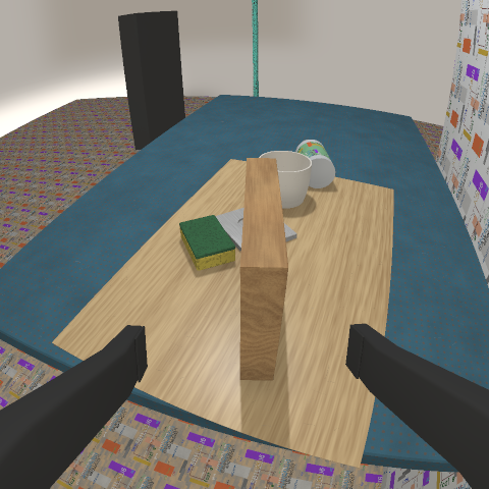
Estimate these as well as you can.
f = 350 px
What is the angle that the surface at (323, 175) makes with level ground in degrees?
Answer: 90
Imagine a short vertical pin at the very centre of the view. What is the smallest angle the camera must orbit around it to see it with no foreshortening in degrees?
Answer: 38
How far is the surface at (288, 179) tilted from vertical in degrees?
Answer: 1
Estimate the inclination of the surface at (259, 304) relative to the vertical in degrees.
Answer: 0
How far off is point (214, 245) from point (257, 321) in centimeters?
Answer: 20.3
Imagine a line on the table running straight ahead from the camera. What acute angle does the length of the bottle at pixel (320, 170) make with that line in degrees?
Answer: 0
